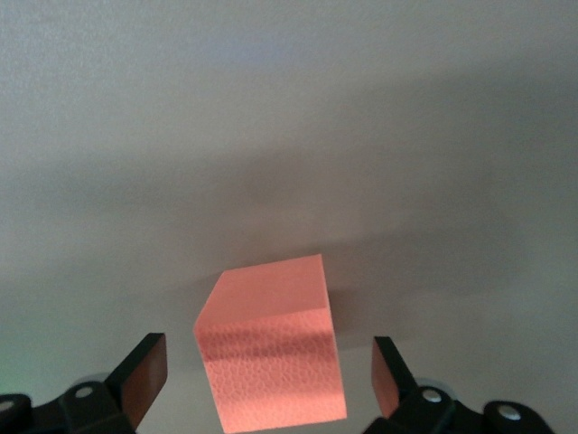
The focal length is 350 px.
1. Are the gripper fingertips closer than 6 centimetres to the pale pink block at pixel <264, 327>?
Yep
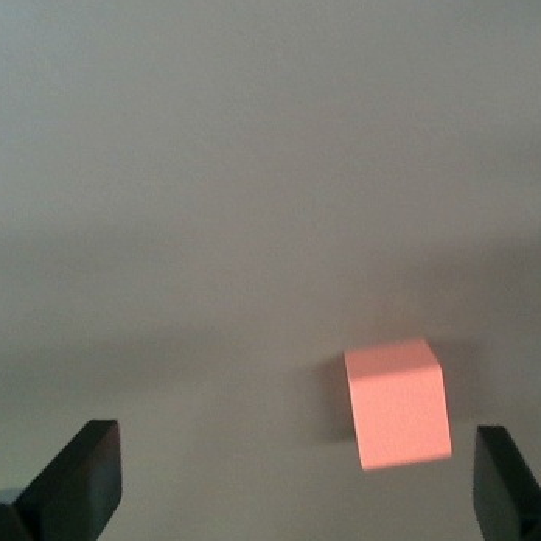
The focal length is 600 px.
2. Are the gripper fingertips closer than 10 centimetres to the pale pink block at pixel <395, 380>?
Nope
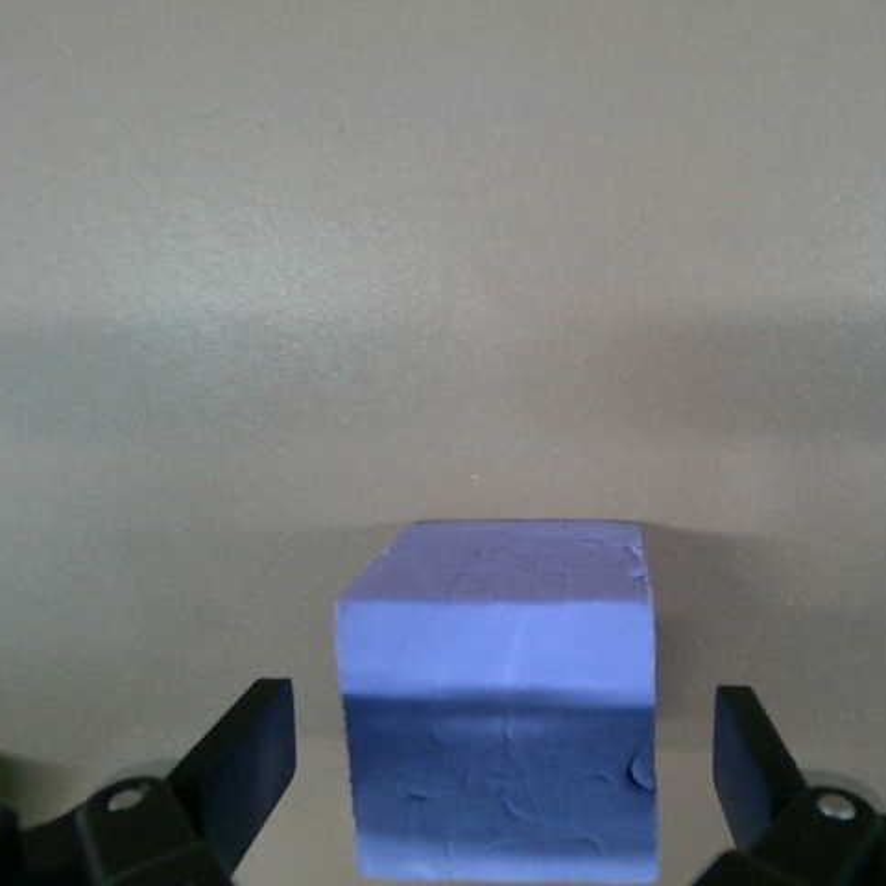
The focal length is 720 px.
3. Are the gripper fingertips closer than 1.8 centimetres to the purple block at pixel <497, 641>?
Nope
